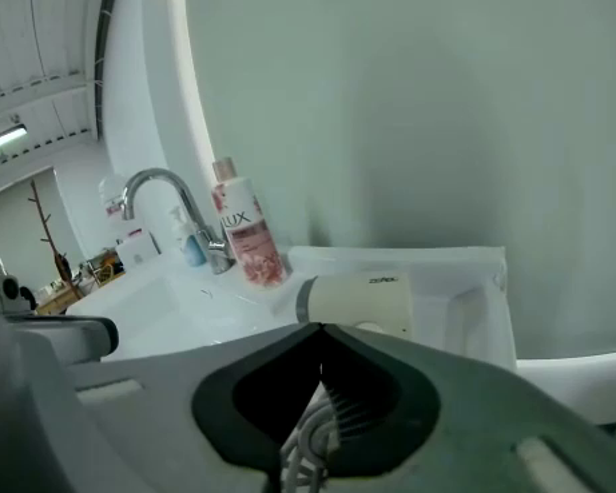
What's the depth to the spot at pixel (x=251, y=258) (cm)? Number only. Answer: 31.3
Is the spot at pixel (x=294, y=186) at less than 19 centimeters from the camera? Answer: no
In terms of distance to the camera, which is greater: the spot at pixel (x=186, y=162) or the spot at pixel (x=263, y=274)? Answer: spot at pixel (x=186, y=162)
The spot at pixel (x=308, y=47) — depth (cm)? Number only. Answer: 28.5
At what distance from the camera does the spot at pixel (x=175, y=84) appear (cm)? Number only. Answer: 50.0
What distance separates the spot at pixel (x=469, y=211) from the camera (cm)? Number only. Answer: 26.1
Between the spot at pixel (x=469, y=211) and the spot at pixel (x=263, y=274), how far is it (cm)? Number only. Answer: 34.9
